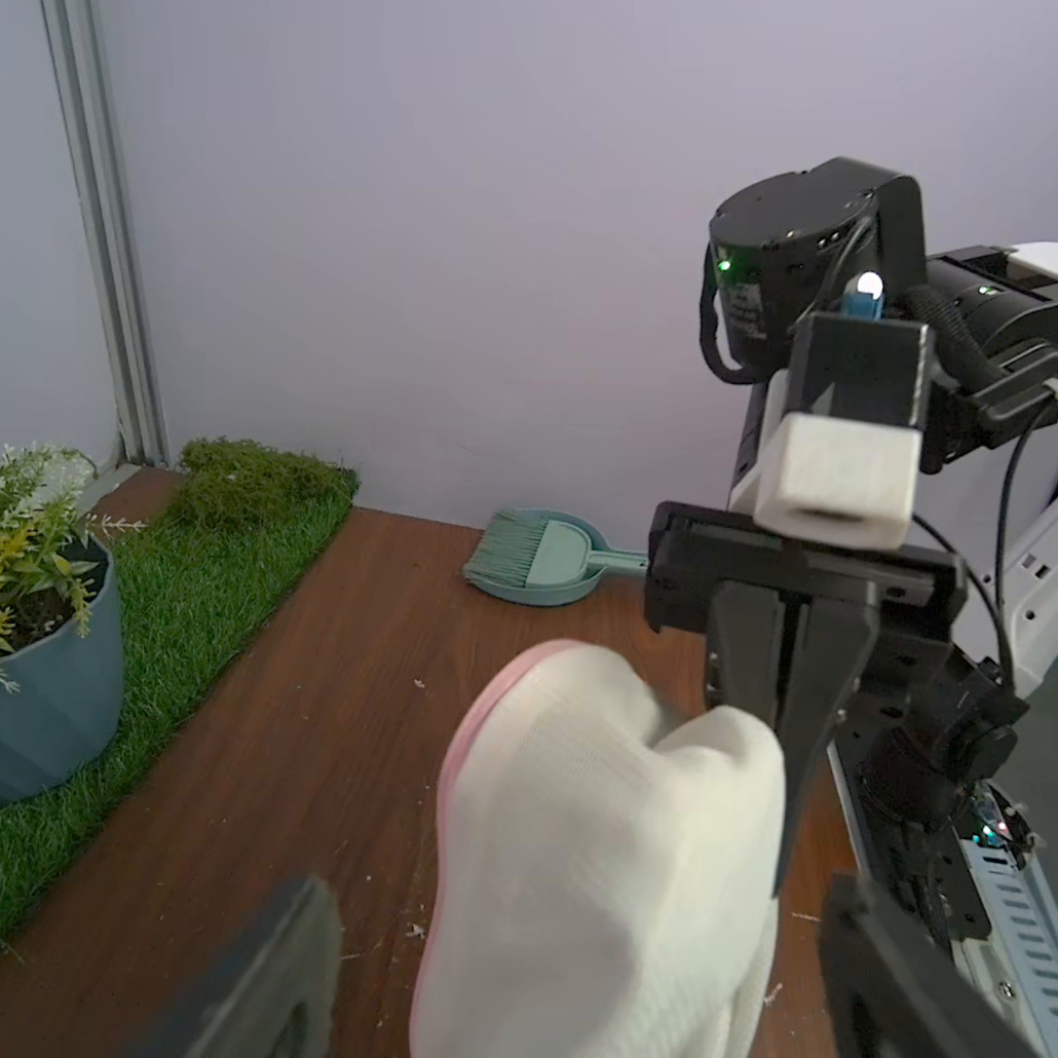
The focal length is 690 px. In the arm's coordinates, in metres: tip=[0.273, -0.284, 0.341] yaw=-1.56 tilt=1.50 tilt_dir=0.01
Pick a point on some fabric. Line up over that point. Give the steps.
Fabric: pixel (599, 948)
Going straight down, the gripper lands: below the image
Error right in the image: about 0.010 m
Error up in the image: about 0.014 m
Image right, in the arm's axes = (cos(yaw), sin(yaw)) = (cos(-1.56), sin(-1.56)) = (0.011, -1.000)
Image up, in the arm's axes = (-sin(yaw), cos(yaw)) = (1.000, 0.011)
Move = error right * image right + error up * image up = 0.010 * (0.011, -1.000) + 0.014 * (1.000, 0.011) = (0.014, -0.010) m
Goal = tip + move = (0.273, -0.284) + (0.014, -0.010) = (0.287, -0.294) m
Length of the move = sqrt(0.014^2 + (-0.010)^2) = 0.017 m
Lined up before moving (within 0.02 m)? 0.017 < 0.02, so yes
